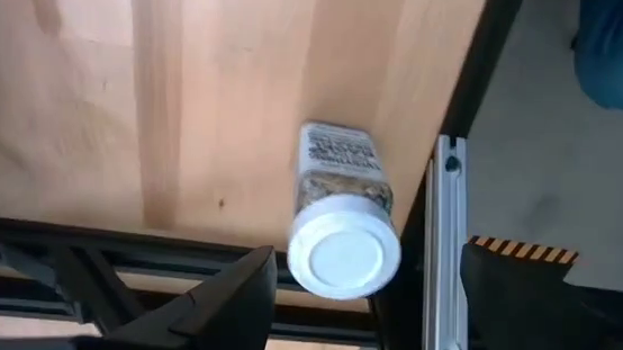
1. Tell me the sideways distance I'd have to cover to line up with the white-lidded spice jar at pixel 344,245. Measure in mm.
5 mm left
